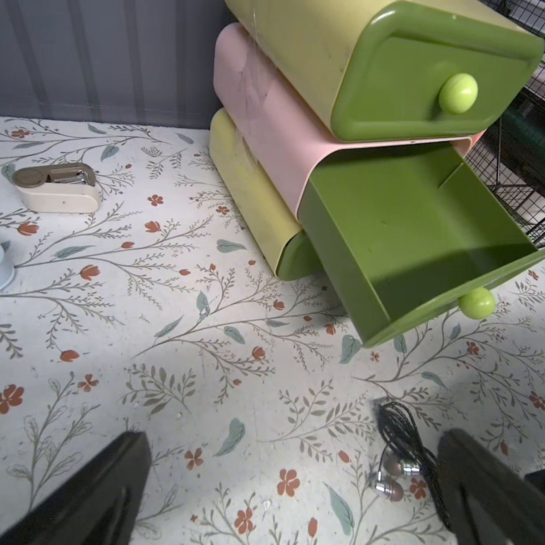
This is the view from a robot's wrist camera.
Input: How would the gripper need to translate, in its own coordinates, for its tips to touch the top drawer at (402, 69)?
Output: Right by 0.070 meters, up by 0.107 meters, forward by 0.157 meters.
